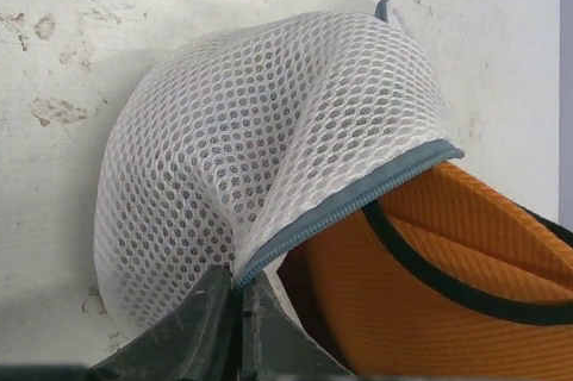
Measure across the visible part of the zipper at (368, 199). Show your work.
Physical span ≈ 6.9 cm
Edge pixels: (235, 280), (453, 148)
Span in pixels = √((453 - 235)² + (280 - 148)²) = 255 px
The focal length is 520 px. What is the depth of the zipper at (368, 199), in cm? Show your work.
Depth = focal length × physical span / span in pixels = 520 × 6.9 / 255 = 14.1 cm
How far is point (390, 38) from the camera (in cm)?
15.6
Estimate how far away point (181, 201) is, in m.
0.16
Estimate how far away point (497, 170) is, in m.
0.51
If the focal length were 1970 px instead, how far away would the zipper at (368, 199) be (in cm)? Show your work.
Depth = focal length × physical span / span in pixels = 1970 × 6.9 / 255 = 53.3 cm
